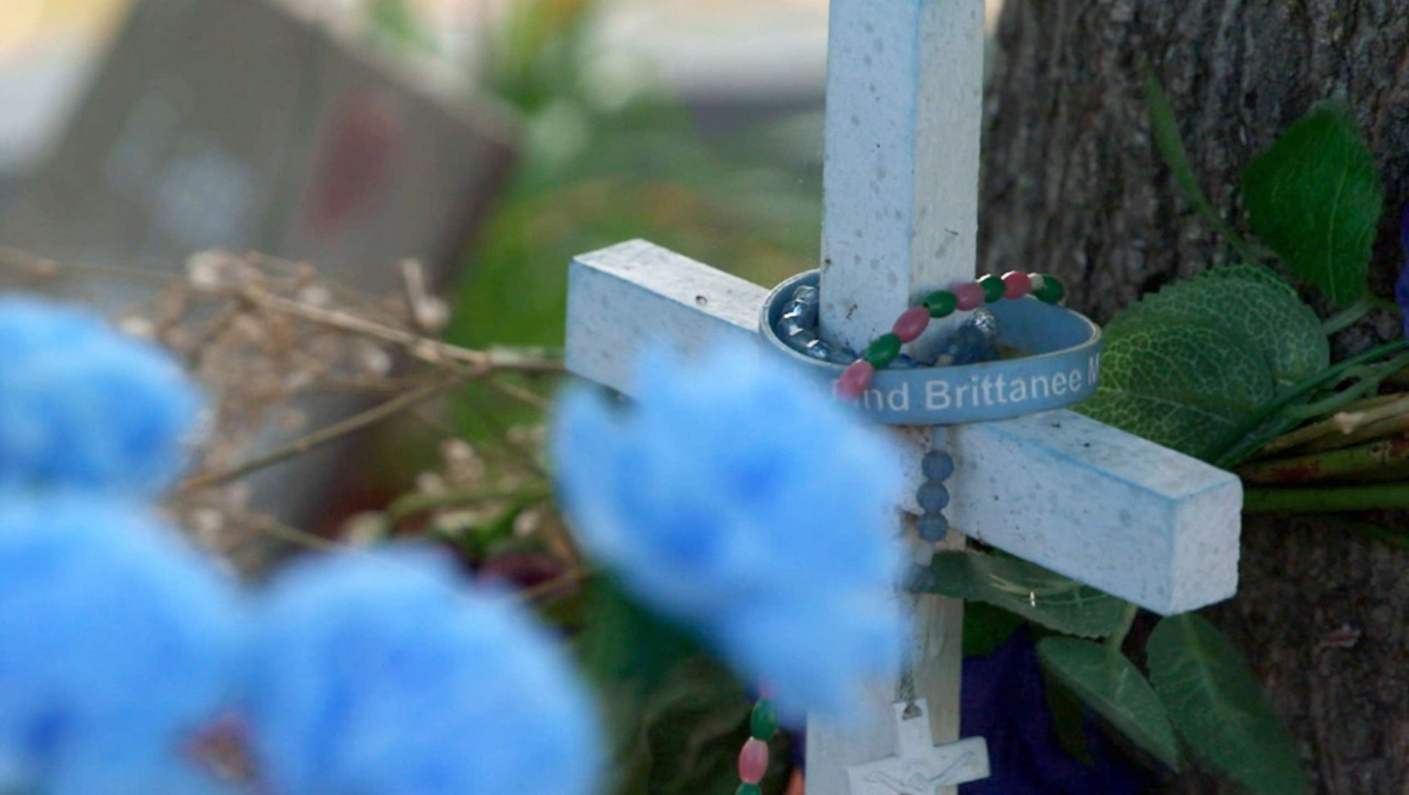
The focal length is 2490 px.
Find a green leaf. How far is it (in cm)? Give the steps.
Location: (1241, 316)
Opposite edges: (1146, 296), (1329, 344)
Apparent span = sqrt((1329 - 1146)^2 + (344 - 296)^2) = 189 px
Real span: about 4.3 cm
Distance from the camera = focal length * real span / apparent span = 2490 * 4.3 / 189 = 56.7 cm
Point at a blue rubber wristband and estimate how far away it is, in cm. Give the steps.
Location: (971, 384)
Opposite edges: (771, 347), (1098, 369)
Apparent span = sqrt((1098 - 771)^2 + (369 - 347)^2) = 328 px
Real span: about 6.9 cm
Distance from the camera = focal length * real span / apparent span = 2490 * 6.9 / 328 = 52.4 cm
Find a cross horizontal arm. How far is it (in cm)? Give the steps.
Location: (1002, 467)
Opposite edges: (574, 281), (1233, 568)
Apparent span = sqrt((1233 - 574)^2 + (568 - 281)^2) = 719 px
Real span: about 15.0 cm
Distance from the camera = focal length * real span / apparent span = 2490 * 15.0 / 719 = 51.9 cm
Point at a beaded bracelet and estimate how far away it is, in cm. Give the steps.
Location: (941, 310)
Opposite edges: (837, 384), (1054, 276)
Apparent span = sqrt((1054 - 837)^2 + (384 - 276)^2) = 242 px
Real span: about 5.1 cm
Distance from the camera = focal length * real span / apparent span = 2490 * 5.1 / 242 = 52.5 cm
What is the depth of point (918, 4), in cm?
50.9
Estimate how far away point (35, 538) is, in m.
0.299
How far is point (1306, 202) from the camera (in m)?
0.551
